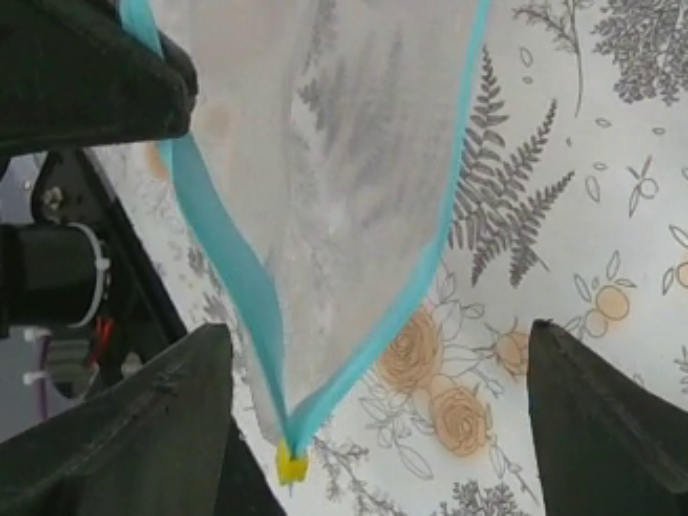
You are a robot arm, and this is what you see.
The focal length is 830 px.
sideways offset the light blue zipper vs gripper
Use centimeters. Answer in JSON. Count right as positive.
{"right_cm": -4.3}
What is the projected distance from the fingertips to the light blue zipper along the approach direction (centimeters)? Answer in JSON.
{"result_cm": 4.4}
